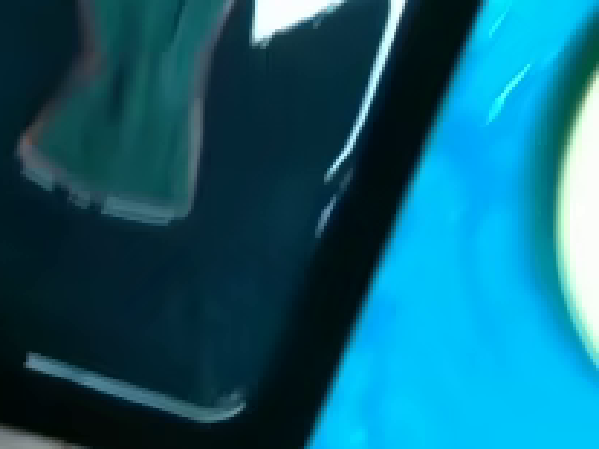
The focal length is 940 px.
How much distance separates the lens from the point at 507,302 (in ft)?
1.121

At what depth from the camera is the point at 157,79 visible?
276 mm

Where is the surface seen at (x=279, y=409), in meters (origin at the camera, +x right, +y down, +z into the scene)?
(-0.008, 0.062, 0.317)

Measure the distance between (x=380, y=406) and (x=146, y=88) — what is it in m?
0.143

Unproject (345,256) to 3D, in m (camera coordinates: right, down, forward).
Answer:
(0.014, 0.010, 0.311)

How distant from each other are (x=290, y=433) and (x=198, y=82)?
0.383 ft

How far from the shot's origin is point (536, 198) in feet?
1.101

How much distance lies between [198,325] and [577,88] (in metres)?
0.153

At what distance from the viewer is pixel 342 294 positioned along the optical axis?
1.009 ft

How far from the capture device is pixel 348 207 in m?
0.315

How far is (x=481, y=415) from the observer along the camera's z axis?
348mm

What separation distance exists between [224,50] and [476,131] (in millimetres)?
91

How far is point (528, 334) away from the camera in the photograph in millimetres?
346

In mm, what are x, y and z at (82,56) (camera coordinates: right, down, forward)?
(-66, -51, 280)

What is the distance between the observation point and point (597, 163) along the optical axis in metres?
0.333

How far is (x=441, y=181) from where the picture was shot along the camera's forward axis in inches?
12.81
